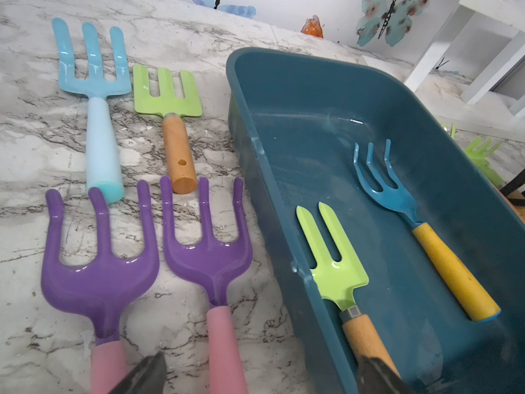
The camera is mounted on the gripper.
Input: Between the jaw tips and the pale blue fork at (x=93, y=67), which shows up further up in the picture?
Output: The pale blue fork at (x=93, y=67)
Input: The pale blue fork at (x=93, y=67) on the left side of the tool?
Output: Yes
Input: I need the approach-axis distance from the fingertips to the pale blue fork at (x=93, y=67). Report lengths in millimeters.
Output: ~253 mm
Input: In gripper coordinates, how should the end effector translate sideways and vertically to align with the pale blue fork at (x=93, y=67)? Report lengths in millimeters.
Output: 178 mm left / 102 mm up
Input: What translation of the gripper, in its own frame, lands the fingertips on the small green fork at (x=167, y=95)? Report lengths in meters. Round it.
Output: 0.10 m left / 0.08 m up / 0.25 m forward
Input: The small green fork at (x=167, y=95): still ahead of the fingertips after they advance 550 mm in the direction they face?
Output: No
